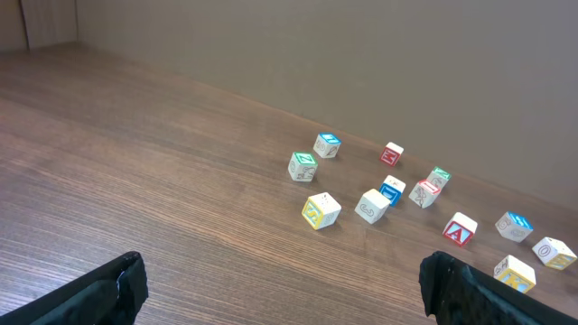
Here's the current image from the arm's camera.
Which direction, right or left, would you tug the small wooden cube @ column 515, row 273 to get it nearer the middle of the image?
left
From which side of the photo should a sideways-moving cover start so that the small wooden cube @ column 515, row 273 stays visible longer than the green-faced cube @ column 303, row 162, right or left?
left
